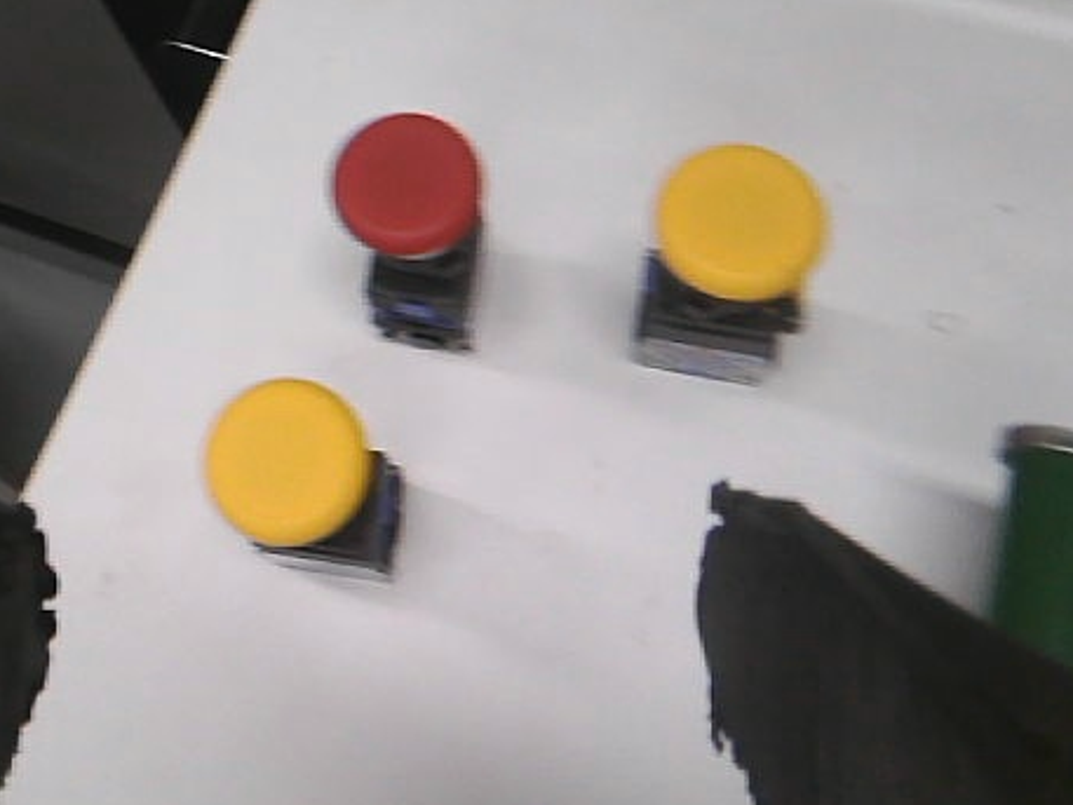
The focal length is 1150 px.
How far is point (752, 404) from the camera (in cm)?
32.2
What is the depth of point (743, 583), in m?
0.11
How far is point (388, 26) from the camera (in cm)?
38.6
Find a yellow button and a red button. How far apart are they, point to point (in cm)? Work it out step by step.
Yellow button: at (740, 219), depth ≈ 26.4 cm
Red button: at (407, 172), depth ≈ 27.9 cm
Offset across the image ≈ 7.7 cm
Depth offset = 27.9 - 26.4 = 1.5 cm
Total distance = √(offset across the image² + depth offset²) = √(7.7² + 1.5²) = 7.8 cm
